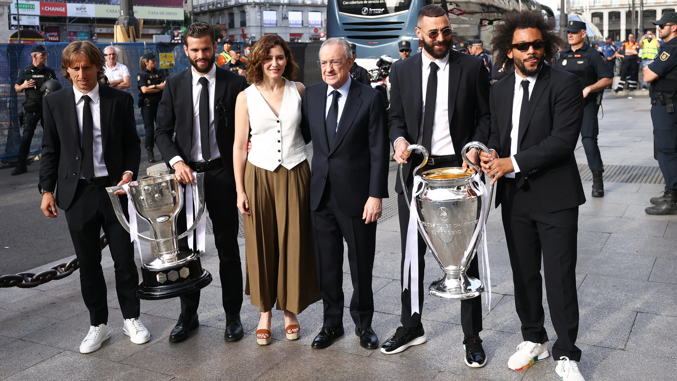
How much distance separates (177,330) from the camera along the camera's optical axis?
4125 mm

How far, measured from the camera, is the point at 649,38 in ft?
65.9

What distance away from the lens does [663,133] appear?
22.9 feet

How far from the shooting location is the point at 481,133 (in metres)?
3.66

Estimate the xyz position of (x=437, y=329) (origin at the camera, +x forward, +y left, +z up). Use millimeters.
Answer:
(4145, -619, -870)

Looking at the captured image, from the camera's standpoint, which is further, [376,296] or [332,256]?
[376,296]

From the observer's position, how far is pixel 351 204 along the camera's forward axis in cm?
381

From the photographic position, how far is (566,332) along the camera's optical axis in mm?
3363

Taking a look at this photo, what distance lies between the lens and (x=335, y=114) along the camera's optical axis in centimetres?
379

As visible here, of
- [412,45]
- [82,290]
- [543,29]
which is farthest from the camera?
[412,45]

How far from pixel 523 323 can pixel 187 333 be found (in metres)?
2.04

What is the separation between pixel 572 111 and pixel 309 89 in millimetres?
1480

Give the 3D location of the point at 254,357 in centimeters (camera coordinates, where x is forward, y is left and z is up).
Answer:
(384, 49, -97)

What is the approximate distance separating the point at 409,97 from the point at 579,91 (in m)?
0.89

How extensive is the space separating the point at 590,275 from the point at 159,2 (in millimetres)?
65184

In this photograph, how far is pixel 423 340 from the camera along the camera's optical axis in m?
3.94

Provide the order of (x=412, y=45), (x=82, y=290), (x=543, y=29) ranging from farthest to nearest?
(x=412, y=45)
(x=82, y=290)
(x=543, y=29)

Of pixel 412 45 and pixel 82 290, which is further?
pixel 412 45

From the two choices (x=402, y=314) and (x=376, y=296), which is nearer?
(x=402, y=314)

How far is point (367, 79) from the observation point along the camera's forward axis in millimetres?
11922

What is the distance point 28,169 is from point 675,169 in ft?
31.2

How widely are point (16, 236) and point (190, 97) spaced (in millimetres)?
3895

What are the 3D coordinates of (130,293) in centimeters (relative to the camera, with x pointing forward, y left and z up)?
(420, 132, -65)
